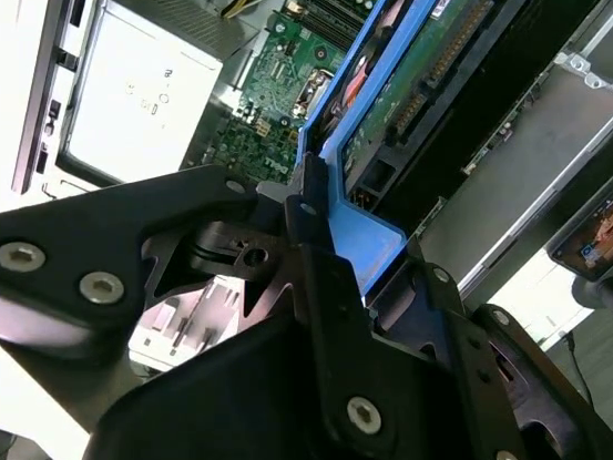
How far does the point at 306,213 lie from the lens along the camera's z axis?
0.373ft

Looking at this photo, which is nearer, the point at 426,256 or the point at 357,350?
the point at 357,350

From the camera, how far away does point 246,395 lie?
0.07m

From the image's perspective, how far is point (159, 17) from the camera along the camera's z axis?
0.28m

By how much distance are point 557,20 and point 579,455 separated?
9.9cm

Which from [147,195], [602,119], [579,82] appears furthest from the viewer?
[579,82]

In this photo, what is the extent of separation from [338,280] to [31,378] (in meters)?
0.05

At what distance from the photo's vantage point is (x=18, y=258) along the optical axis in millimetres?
66

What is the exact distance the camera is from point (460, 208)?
0.44 meters

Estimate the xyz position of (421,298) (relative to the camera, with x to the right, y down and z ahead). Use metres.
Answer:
(0.031, 0.018, 0.115)

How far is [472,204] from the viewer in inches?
16.73

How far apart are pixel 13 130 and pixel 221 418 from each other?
12.58 inches

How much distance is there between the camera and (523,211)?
1.032 feet

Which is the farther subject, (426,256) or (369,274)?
(426,256)

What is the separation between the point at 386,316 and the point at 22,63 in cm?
28.3

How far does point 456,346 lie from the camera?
0.09 meters

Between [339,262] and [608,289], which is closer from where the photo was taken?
[339,262]

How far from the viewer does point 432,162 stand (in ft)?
0.42

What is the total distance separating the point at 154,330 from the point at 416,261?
1.802 ft

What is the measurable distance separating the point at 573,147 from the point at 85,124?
0.36 m

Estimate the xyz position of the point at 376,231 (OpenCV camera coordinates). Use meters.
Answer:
(0.021, 0.000, 0.130)

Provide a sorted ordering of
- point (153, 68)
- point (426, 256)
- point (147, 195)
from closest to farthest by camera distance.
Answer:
point (147, 195), point (153, 68), point (426, 256)

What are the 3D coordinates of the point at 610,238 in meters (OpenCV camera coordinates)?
(0.349, 0.010, 0.489)
